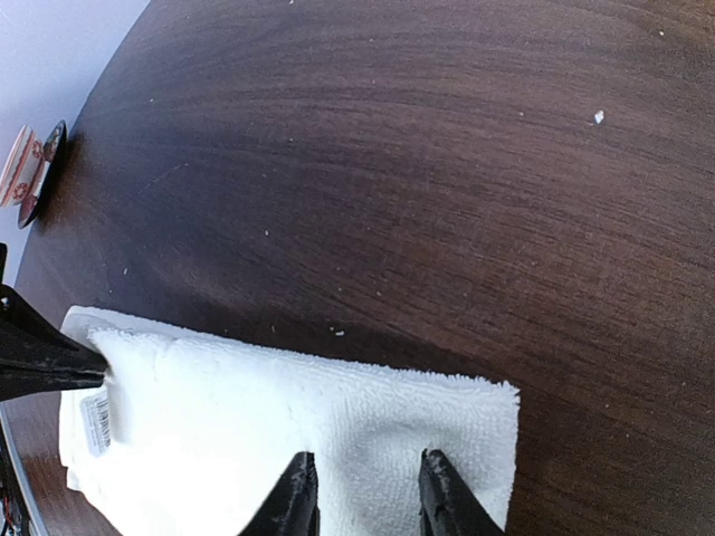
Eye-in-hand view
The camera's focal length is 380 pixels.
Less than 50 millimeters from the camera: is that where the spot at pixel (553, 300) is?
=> No.
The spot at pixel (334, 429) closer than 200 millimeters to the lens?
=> Yes.
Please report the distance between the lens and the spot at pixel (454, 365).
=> ~104 millimeters.
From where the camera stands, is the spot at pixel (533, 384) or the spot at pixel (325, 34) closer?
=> The spot at pixel (533, 384).
